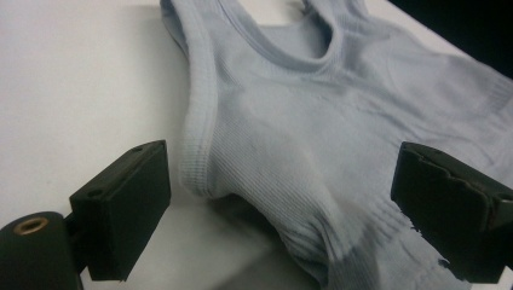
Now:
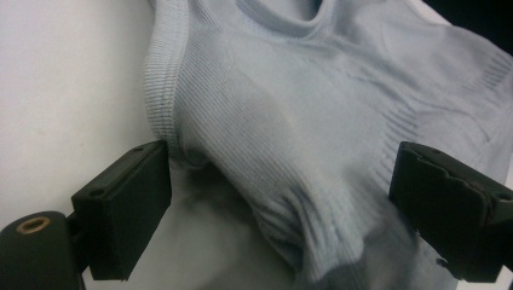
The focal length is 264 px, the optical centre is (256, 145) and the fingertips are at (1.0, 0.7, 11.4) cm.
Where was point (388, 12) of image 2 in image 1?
[393, 47]
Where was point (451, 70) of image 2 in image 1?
[456, 97]
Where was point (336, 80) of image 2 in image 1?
[348, 114]
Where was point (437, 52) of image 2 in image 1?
[441, 81]
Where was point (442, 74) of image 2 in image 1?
[447, 101]
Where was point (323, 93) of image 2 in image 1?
[336, 127]
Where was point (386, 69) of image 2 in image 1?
[393, 101]
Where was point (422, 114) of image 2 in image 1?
[428, 141]
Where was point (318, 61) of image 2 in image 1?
[330, 97]
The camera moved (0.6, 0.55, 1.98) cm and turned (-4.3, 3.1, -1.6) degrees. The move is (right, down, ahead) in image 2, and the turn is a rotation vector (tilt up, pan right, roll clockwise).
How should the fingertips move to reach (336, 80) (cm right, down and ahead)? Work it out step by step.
Same point in image 1: (348, 114)
Lens distortion: small
Corrected for the turn = (348, 114) rotated by (4.3, -3.1, 1.6) degrees = (334, 97)
Parallax in y = 97 - 80 = 17 px
Pixels from centre = 97 - 145 = -48 px
Depth = (focal length · move down - pixels from centre · move ahead) / parallax = (264 · 0.55 - (-48) · 1.98) / 17 = (145.2 - (-95.04)) / 17 = 240.24 / 17 = 14.1 cm
Right of the camera = (x - centre x) · depth / focal length = (336 - 256) · 14.1 / 264 = 4.3 cm
Down from the camera = (y - centre y) · depth / focal length = (80 - 145) · 14.1 / 264 = -3.5 cm
From the fingertips = (right, down, depth) - fingertips = (4.3, -3.5, 14.1) - (1.0, 0.7, 11.4) = (3.3, -4.2, 2.7) cm
Between the fingers? no
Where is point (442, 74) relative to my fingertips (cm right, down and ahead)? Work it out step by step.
Same point in image 1: (447, 101)
Lens distortion: small
Corrected for the turn = (447, 101) rotated by (4.3, -3.1, 1.6) degrees = (430, 87)
Parallax in y = 87 - 74 = 13 px
Pixels from centre = 87 - 145 = -58 px
Depth = (focal length · move down - pixels from centre · move ahead) / parallax = (264 · 0.55 - (-58) · 1.98) / 13 = (145.2 - (-114.84)) / 13 = 260.04 / 13 = 20.0 cm
Right of the camera ≈ 14.3 cm
Down from the camera ≈ -5.5 cm
From the fingertips = (right, down, depth) - fingertips = (14.3, -5.5, 20.0) - (1.0, 0.7, 11.4) = (13.3, -6.2, 8.6) cm
Between the fingers? no
